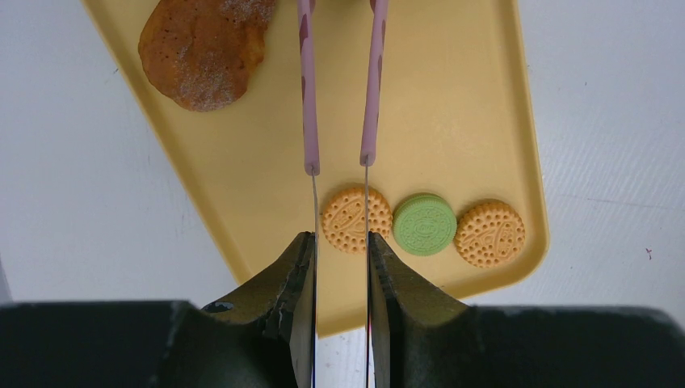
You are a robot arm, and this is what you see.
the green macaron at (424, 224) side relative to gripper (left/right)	right
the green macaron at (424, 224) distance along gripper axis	61 millimetres
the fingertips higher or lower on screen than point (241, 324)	higher
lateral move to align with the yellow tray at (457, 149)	right: 74 millimetres
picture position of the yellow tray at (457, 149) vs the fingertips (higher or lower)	higher
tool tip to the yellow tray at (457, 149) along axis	92 millimetres
